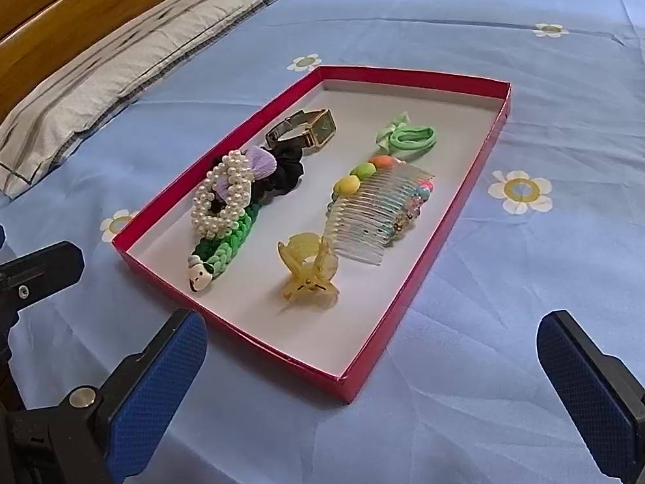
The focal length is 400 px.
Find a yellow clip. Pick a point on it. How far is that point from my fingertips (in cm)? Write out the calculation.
Where the fingertips would meet: pixel (372, 307), depth ≈ 12.9 cm
Yellow clip: pixel (312, 262), depth ≈ 21.4 cm
Forward = object depth − fingertip depth = 21.4 − 12.9 = 8.5 cm
Right of the fingertips ≈ -3.2 cm
Down from the fingertips ≈ -0.1 cm
Total distance = √(forward² + right² + down²) = √(8.5² + (-3.2)² + (-0.1)²) = 9.1 cm
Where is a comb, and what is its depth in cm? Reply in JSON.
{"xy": [358, 227], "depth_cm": 25.7}
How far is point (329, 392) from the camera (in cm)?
17.5
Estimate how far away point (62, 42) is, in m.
0.710
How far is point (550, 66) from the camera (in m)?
0.385
